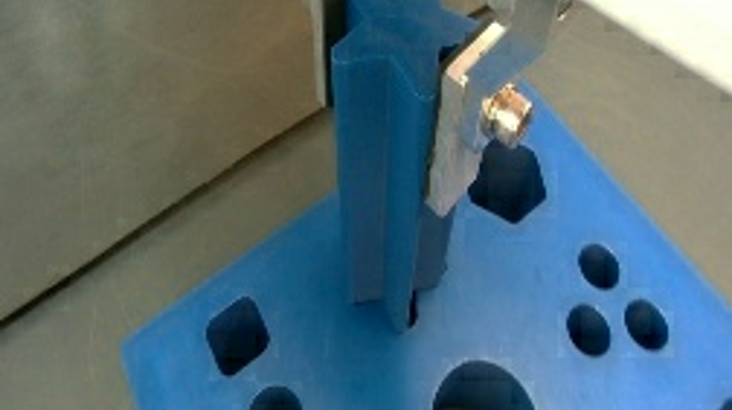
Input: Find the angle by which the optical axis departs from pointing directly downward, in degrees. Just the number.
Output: 36
